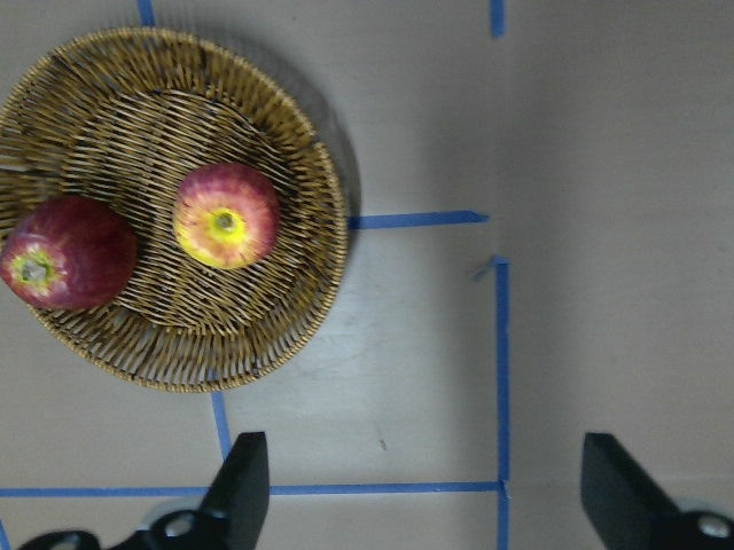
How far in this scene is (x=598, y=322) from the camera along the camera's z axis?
422 mm

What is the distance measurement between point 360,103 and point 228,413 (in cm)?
28.1

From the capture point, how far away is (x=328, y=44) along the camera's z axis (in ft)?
1.200

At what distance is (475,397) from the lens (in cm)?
44.8

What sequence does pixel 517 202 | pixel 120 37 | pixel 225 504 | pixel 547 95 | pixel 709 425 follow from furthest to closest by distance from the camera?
pixel 709 425, pixel 517 202, pixel 547 95, pixel 120 37, pixel 225 504

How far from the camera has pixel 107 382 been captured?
45.9 centimetres

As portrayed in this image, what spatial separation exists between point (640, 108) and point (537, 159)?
3.01 inches

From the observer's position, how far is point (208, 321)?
43.0 cm

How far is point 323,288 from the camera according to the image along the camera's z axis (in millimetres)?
391

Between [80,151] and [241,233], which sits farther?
[80,151]

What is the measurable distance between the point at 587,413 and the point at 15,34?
52.1 cm

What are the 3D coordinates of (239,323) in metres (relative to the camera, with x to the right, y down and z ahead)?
(-0.110, 0.039, 0.428)

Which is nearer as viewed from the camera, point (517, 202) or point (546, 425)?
point (517, 202)

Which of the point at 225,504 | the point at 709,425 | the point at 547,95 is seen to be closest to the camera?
the point at 225,504

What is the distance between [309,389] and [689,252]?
0.317 metres

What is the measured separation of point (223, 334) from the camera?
0.427m

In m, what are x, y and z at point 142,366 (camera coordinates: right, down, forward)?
(-0.183, 0.072, 0.418)

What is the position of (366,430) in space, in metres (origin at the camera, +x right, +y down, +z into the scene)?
(-0.009, 0.135, 0.463)

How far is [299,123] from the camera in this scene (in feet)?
1.148

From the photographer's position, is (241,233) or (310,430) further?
(310,430)

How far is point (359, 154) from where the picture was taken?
0.389 metres

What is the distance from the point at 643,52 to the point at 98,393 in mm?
502

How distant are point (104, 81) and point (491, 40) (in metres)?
0.266
